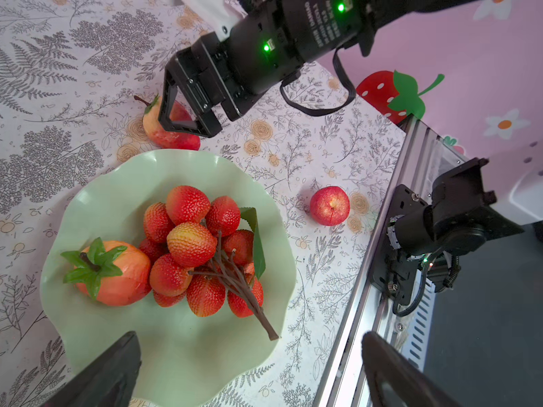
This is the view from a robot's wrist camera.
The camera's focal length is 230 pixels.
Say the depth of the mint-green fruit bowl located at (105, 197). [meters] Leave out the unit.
0.207
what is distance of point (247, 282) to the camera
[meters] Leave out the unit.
0.209
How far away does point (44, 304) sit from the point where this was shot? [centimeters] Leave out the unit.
16.1
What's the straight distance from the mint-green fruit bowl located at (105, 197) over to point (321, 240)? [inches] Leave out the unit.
10.9
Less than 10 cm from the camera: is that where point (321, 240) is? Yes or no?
No
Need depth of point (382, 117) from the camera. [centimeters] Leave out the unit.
51.5
